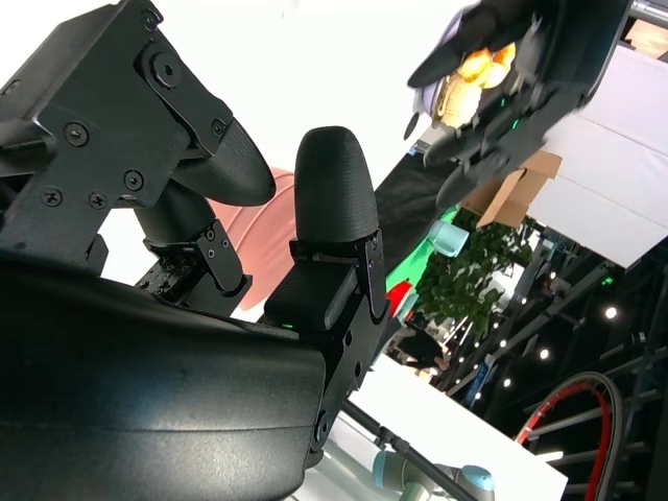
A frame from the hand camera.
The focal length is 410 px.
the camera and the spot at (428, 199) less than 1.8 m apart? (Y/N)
Y.
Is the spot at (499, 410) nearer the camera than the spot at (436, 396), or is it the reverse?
The spot at (436, 396).
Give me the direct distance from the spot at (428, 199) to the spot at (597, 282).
4.14 m.
